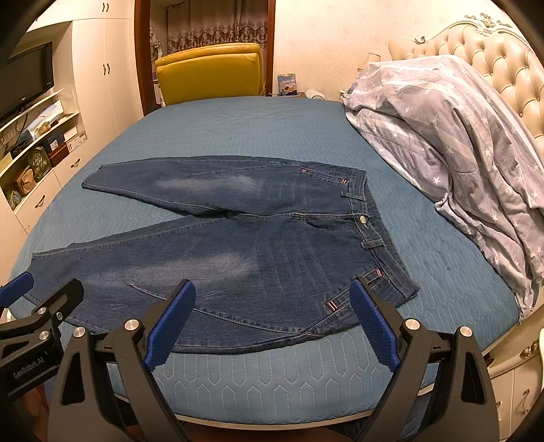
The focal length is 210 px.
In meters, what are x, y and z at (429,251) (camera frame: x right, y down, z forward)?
(0.359, 0.059, 0.387)

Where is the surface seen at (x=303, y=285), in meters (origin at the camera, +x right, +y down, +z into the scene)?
(0.043, 0.090, 0.303)

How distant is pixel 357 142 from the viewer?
776 millimetres

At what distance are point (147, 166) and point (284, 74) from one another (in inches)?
72.94

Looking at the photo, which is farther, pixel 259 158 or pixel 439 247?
pixel 259 158

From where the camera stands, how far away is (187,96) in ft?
4.489

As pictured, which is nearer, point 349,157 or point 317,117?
point 349,157

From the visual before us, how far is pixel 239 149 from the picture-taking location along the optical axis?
2.202ft

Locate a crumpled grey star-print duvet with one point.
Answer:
(452, 142)

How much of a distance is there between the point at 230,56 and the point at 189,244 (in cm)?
146.7

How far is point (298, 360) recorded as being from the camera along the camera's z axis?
0.241 m

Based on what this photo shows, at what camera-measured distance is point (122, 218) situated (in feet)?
1.377

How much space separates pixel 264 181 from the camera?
0.491 meters

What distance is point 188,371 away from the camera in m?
0.216

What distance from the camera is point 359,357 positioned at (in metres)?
0.243

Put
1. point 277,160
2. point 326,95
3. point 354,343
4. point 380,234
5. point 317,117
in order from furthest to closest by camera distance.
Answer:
point 326,95 → point 317,117 → point 277,160 → point 380,234 → point 354,343

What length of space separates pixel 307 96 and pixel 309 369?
2.156 metres

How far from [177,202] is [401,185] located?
635 millimetres

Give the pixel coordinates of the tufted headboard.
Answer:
[493,61]
